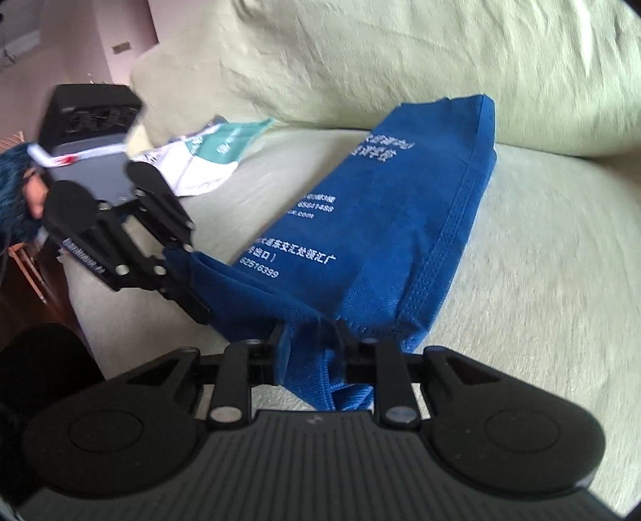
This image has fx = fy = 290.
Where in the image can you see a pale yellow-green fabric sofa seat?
(521, 249)
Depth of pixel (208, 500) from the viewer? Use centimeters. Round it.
The camera is 3 cm from pixel (208, 500).
